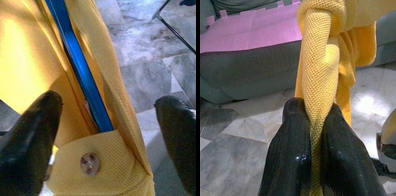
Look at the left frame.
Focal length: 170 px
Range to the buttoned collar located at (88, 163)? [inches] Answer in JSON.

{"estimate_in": 3}

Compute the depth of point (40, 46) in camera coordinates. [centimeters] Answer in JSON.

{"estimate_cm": 11}

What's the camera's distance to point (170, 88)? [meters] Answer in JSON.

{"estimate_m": 1.06}

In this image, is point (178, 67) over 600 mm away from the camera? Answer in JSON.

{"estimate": true}

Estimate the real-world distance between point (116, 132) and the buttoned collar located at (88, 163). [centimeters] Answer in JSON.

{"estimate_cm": 2}

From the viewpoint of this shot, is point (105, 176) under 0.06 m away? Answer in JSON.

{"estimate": false}

